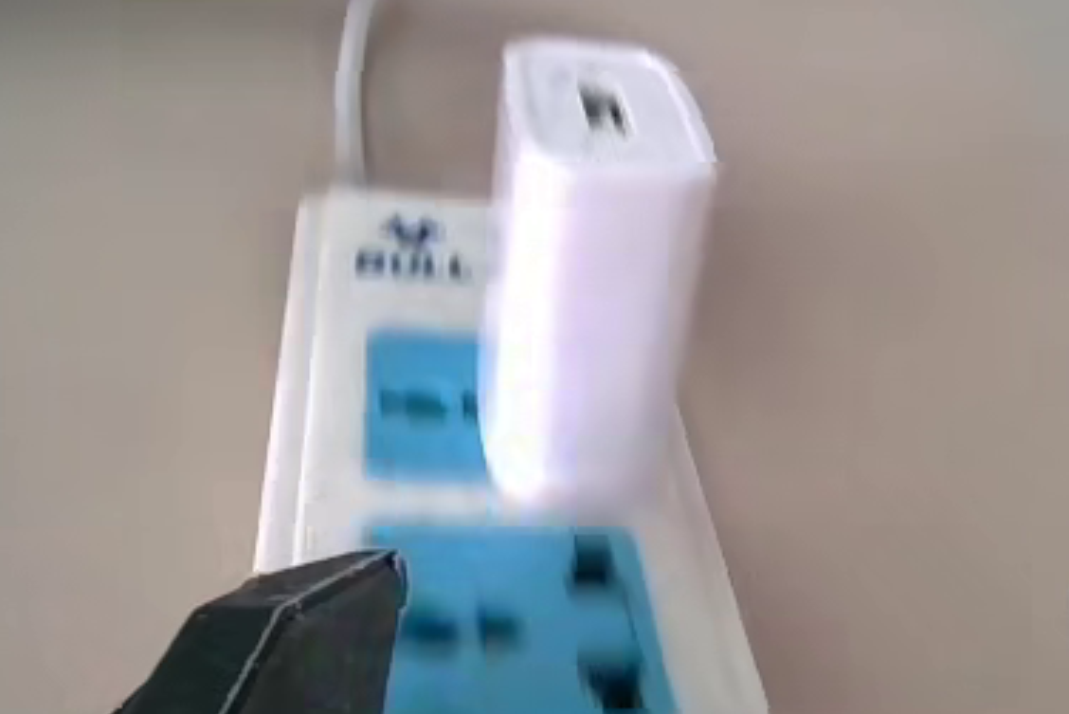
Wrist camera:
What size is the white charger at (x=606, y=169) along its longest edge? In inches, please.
I make the white charger at (x=606, y=169) about 2.6 inches.
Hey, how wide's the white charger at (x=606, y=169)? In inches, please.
That'd be about 1.0 inches.
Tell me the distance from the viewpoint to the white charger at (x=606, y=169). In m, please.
It's 0.135 metres away.
